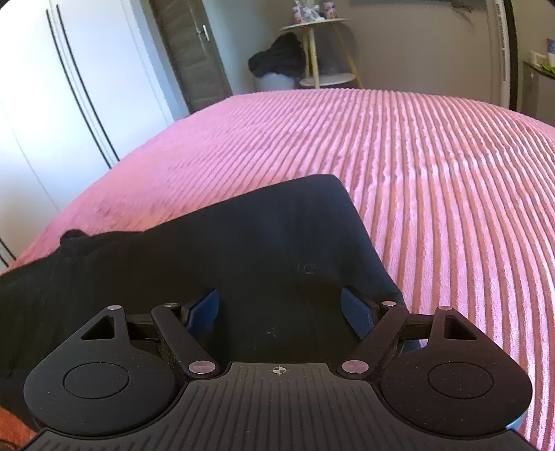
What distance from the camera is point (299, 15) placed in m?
1.119

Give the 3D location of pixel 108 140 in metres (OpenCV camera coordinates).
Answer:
(-0.914, -0.490, 1.091)

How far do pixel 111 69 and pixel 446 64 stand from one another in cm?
195.4

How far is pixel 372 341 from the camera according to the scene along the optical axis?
6.8 centimetres

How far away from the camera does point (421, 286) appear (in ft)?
0.495

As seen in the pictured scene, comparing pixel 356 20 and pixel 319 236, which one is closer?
pixel 319 236

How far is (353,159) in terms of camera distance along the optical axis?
0.900 feet

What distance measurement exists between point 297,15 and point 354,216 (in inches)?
61.61

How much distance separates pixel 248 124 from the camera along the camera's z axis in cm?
45.4

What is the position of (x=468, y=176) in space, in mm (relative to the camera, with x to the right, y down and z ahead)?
(192, -58, 211)

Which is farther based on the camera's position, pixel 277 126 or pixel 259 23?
pixel 259 23

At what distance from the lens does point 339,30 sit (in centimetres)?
137.1

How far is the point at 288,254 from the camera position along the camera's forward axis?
0.541 feet

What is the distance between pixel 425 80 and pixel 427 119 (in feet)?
4.782

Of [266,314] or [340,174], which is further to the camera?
[340,174]

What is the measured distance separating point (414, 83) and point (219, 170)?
5.456 feet

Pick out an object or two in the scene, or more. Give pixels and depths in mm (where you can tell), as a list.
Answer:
- white basket (274, 81): 1611 mm
- round side table (314, 57): 1279 mm
- pink ribbed bedspread (434, 173): 226 mm
- black pants (242, 243): 179 mm
- grey door (194, 52): 2260 mm
- white wardrobe (52, 103)

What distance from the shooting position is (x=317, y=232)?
172 millimetres
